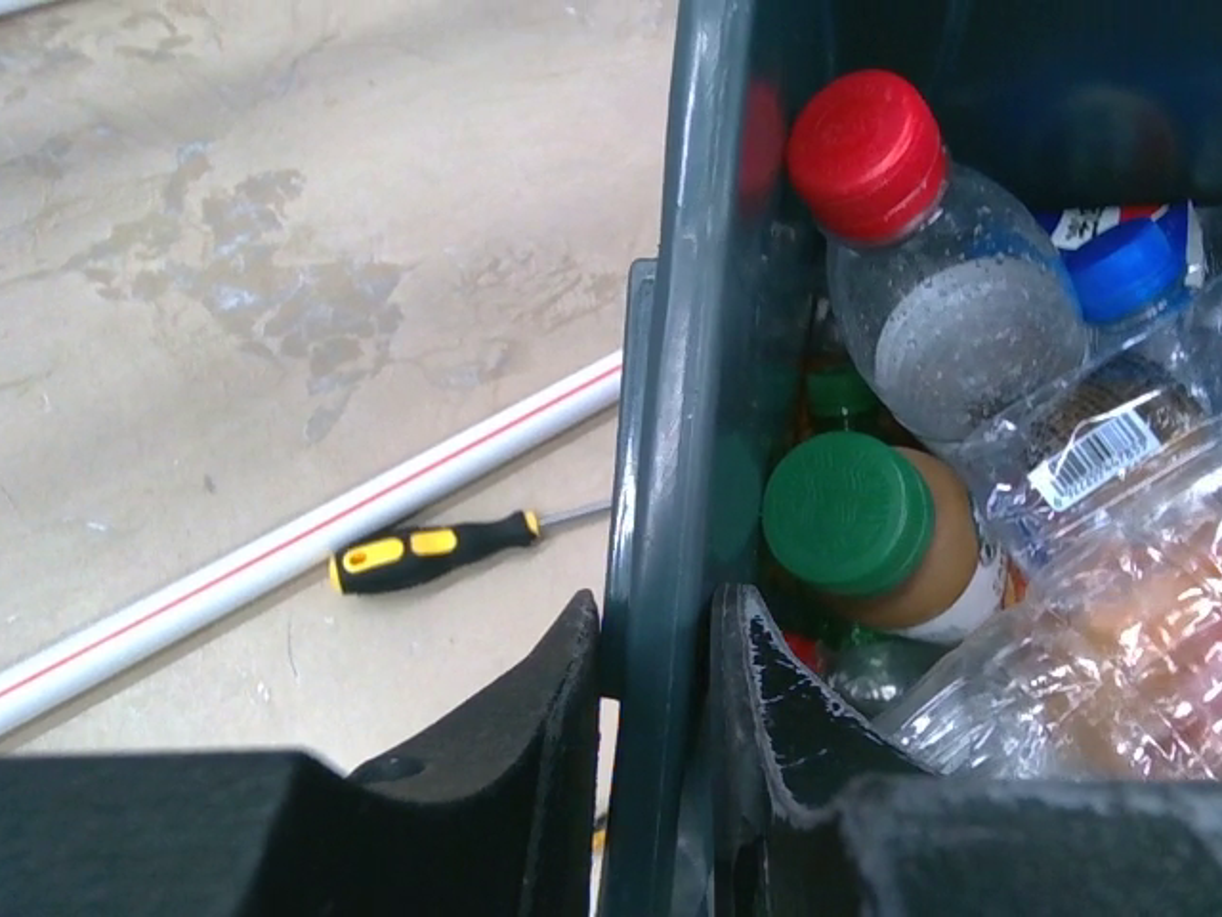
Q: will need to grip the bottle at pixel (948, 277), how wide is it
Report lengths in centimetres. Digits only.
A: 5.1
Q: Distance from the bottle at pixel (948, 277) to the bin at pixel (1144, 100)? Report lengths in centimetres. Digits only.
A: 8.2
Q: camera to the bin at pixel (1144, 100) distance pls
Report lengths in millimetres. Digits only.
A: 220
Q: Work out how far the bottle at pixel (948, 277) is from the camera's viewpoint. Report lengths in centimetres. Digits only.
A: 19.9
